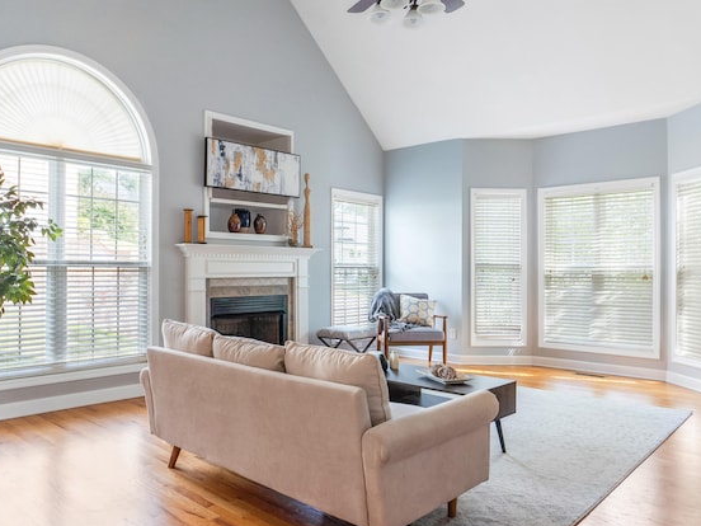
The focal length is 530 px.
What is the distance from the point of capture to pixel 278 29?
6.08 metres

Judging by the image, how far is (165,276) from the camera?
197 inches

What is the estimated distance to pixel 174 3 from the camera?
16.5 ft

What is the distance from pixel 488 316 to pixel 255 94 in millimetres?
3897

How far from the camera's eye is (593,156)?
6.37m

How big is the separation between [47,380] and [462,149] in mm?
5233

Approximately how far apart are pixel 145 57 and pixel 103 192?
4.29 ft

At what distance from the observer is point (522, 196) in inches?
269

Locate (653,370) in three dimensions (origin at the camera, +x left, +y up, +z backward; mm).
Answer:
(-3317, -1177, -5977)

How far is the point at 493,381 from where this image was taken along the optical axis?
371 cm

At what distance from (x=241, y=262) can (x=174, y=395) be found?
2.71 meters

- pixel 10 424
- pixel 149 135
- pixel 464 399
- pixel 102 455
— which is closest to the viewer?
pixel 464 399

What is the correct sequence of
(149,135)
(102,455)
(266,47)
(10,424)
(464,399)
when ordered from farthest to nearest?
(266,47) → (149,135) → (10,424) → (102,455) → (464,399)

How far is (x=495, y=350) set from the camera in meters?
6.80

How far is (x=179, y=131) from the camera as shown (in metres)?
5.11

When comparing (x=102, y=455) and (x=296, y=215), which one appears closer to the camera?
(x=102, y=455)

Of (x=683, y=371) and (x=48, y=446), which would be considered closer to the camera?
(x=48, y=446)

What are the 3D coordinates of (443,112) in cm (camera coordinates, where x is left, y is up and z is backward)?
(-114, 185, -657)

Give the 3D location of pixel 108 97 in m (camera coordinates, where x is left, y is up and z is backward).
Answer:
(2.17, 1.48, -4.68)

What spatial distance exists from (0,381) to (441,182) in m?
5.28

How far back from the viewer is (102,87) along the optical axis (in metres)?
4.64

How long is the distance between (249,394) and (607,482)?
211cm

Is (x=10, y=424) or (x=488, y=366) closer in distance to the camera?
(x=10, y=424)
